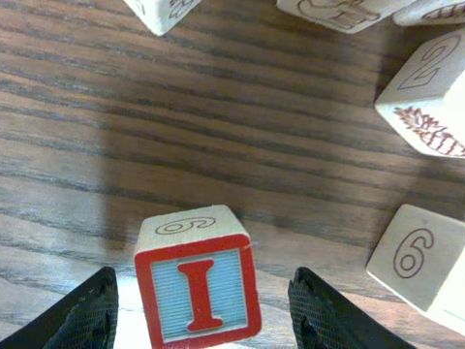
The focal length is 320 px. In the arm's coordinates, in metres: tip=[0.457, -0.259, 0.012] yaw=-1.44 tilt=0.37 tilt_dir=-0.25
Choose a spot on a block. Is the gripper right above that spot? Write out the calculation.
Block: pixel (193, 257)
Where the gripper would land: (198, 286)
Gap right in the picture ≈ -0.004 m
Gap up in the picture ≈ 0.016 m
Picture right, in the arm's axes = (cos(yaw), sin(yaw)) = (cos(-1.44), sin(-1.44)) = (0.130, -0.991)
Picture up, in the arm's axes = (-sin(yaw), cos(yaw)) = (0.991, 0.130)
Move = gap right × picture right + gap up × picture up = -0.004 × (0.130, -0.991) + 0.016 × (0.991, 0.130) = (0.015, 0.006) m
Target = tip + move = (0.457, -0.259) + (0.015, 0.006) = (0.472, -0.253) m
Length of the move = √(0.015² + 0.006²) = 0.016 m
Lined up (within 0.02 m)? 0.016 < 0.02, so yes
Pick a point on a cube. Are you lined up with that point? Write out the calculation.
Cube: pixel (441, 101)
Where the gripper would land: (198, 286)
Gap right in the picture ≈ 0.063 m
Gap up in the picture ≈ 0.055 m
Picture right, in the arm's axes = (cos(yaw), sin(yaw)) = (cos(-1.44), sin(-1.44)) = (0.130, -0.991)
Picture up, in the arm's axes = (-sin(yaw), cos(yaw)) = (0.991, 0.130)
Move = gap right × picture right + gap up × picture up = 0.063 × (0.130, -0.991) + 0.055 × (0.991, 0.130) = (0.063, -0.055) m
Target = tip + move = (0.457, -0.259) + (0.063, -0.055) = (0.520, -0.314) m
Length of the move = √(0.063² + (-0.055)²) = 0.084 m
Lined up (within 0.02 m)? 0.084 ≥ 0.02, so no
